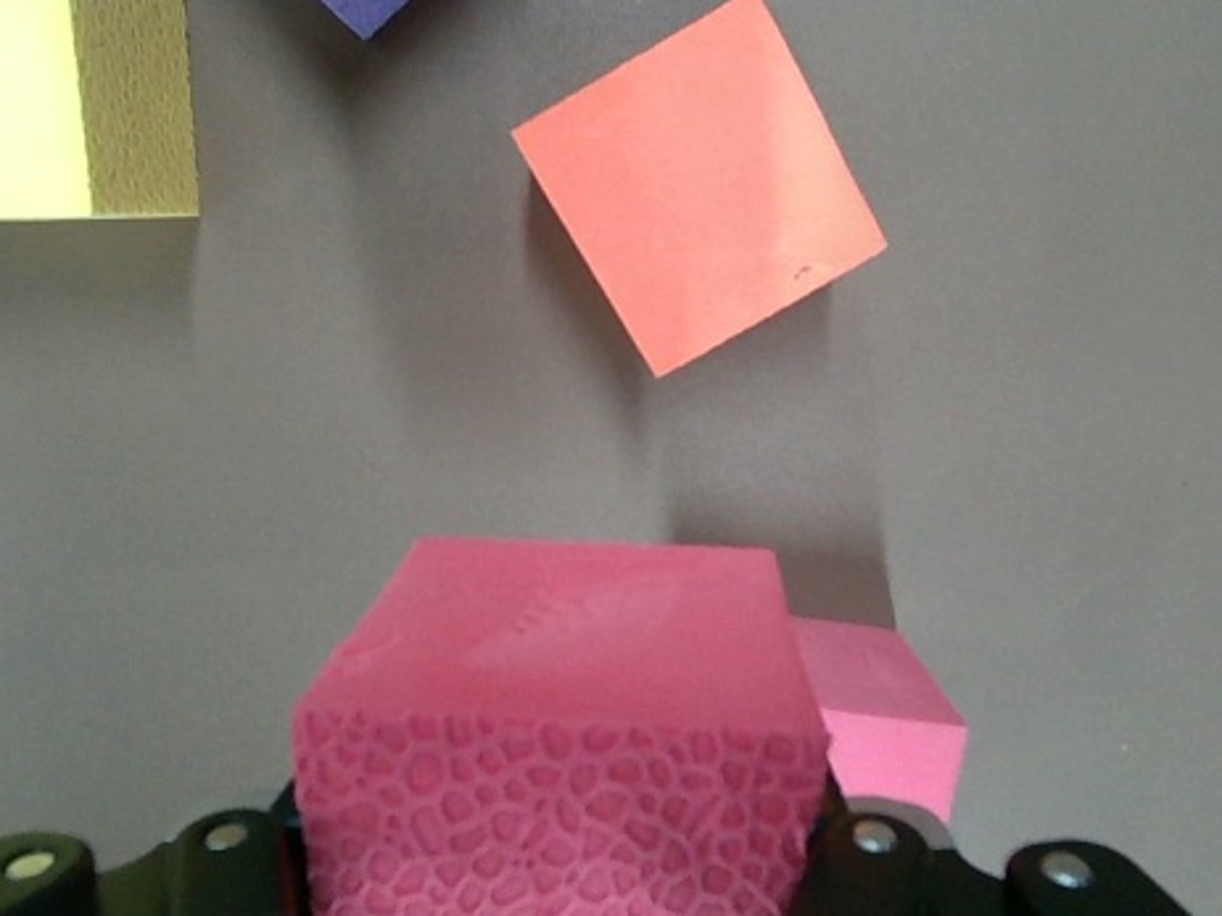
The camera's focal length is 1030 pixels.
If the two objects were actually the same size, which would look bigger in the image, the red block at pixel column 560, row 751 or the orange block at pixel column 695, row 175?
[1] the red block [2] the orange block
1

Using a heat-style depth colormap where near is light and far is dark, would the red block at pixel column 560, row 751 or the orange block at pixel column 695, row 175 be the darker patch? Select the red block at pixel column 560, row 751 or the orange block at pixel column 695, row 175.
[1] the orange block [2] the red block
1

